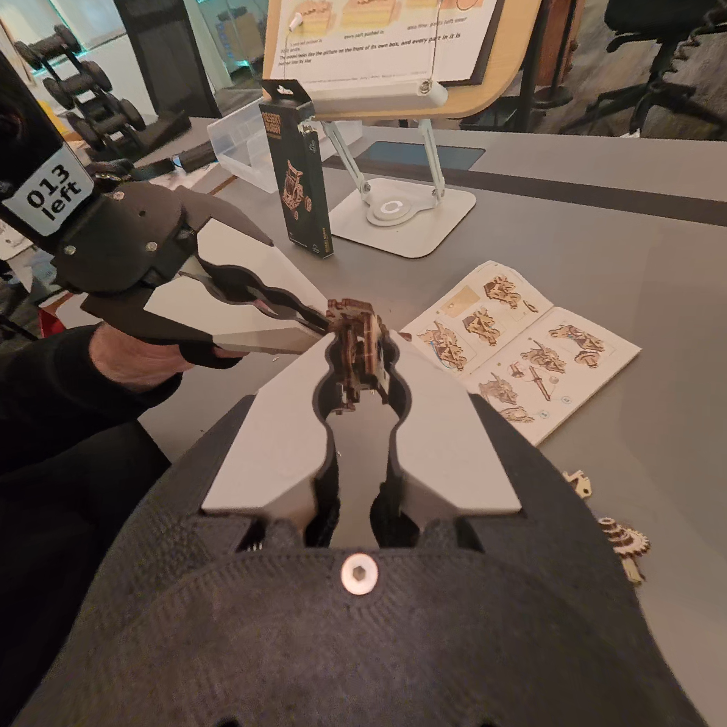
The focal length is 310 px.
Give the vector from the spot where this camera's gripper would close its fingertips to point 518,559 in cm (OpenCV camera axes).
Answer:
(2.7, 5.0, -9.7)

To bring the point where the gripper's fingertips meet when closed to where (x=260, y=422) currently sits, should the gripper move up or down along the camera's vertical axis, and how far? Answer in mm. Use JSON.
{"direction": "down", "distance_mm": 31}

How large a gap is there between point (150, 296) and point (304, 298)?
80 millimetres

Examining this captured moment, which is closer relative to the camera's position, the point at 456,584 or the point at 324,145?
the point at 456,584

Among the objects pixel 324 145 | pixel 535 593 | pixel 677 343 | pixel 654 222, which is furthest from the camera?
pixel 324 145

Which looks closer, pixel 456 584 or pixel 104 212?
pixel 456 584

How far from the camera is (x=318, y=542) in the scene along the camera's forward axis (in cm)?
25.8

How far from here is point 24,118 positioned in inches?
4.74

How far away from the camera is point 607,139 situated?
482 millimetres

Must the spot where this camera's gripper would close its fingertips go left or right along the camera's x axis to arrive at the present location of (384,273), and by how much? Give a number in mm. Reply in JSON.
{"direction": "right", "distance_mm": 29}

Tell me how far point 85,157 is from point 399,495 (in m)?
1.697

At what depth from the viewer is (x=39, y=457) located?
0.864 feet

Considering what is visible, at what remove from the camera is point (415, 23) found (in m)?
0.309

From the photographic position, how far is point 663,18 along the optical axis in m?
1.094

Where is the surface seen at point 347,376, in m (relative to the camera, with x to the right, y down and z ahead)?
(-0.007, 0.006, 0.130)

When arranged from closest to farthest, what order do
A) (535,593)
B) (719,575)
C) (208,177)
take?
(535,593), (719,575), (208,177)

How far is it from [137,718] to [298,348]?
0.425 feet

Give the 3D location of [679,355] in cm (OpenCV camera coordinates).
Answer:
(28.6, -0.7, 27.6)

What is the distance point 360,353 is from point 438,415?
52 mm

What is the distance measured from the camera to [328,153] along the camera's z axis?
68.6cm

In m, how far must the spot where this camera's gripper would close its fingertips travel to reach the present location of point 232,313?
0.068

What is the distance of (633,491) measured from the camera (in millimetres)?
229

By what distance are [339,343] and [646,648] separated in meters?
0.108

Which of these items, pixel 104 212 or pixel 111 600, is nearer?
pixel 111 600

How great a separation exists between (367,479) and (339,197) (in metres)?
0.519

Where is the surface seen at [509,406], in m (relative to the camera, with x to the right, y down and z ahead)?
(0.134, 0.039, 0.278)

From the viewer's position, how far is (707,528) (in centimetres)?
20.8
